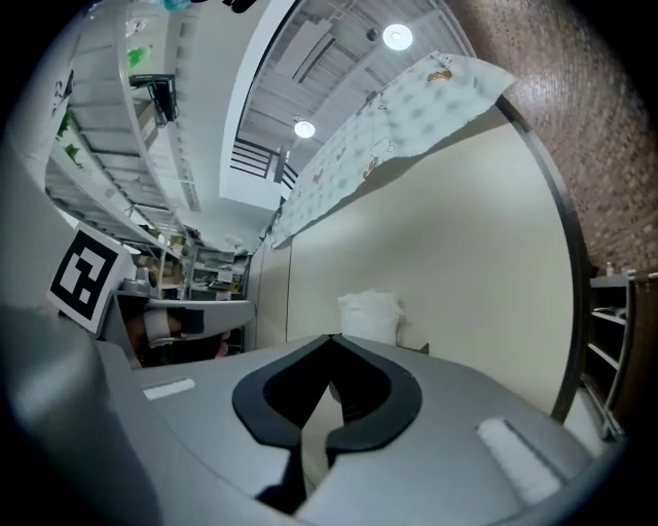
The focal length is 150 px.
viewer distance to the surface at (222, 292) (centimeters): 276.5
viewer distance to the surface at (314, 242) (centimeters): 59.7
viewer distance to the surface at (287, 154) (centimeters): 311.5
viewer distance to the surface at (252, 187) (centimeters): 246.0
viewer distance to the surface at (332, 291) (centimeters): 45.6
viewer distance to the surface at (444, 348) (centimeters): 19.4
